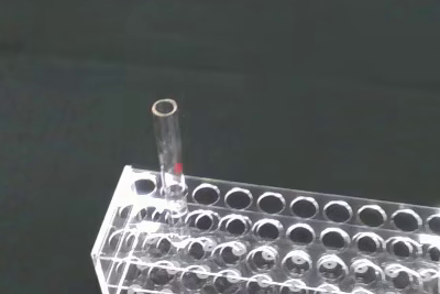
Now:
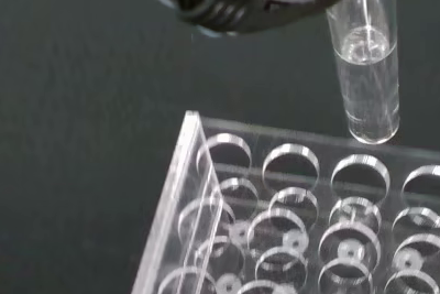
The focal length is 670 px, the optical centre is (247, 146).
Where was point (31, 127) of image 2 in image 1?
[64, 159]
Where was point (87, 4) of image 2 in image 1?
[103, 100]
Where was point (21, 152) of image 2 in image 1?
[57, 172]
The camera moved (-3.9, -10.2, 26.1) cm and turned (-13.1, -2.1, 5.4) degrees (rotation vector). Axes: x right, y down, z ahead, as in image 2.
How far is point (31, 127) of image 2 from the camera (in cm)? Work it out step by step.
Match in image 1: (64, 159)
Lens distortion: small
Corrected for the turn = (64, 159) rotated by (13.1, 2.1, -5.4) degrees = (82, 21)
Parallax in y = 21 - 127 = -106 px
Pixels from centre = 21 - 146 = -125 px
Depth = (focal length × move down - pixels from centre × move ahead) / parallax = (670 × (-10.2) - (-125) × 26.1) / (-106) = (-6834 - (-3262.5)) / (-106) = -3571.5 / (-106) = 33.7 cm
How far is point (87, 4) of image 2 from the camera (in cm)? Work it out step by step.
Match in image 1: (103, 100)
Lens distortion: small
Corrected for the turn = (103, 100) rotated by (13.1, 2.1, -5.4) degrees = (112, -45)
Parallax in y = -45 - 4 = -49 px
Pixels from centre = -45 - 146 = -191 px
Depth = (focal length × move down - pixels from centre × move ahead) / parallax = (670 × (-10.2) - (-191) × 26.1) / (-49) = (-6834 - (-4985.1)) / (-49) = -1848.9 / (-49) = 37.7 cm
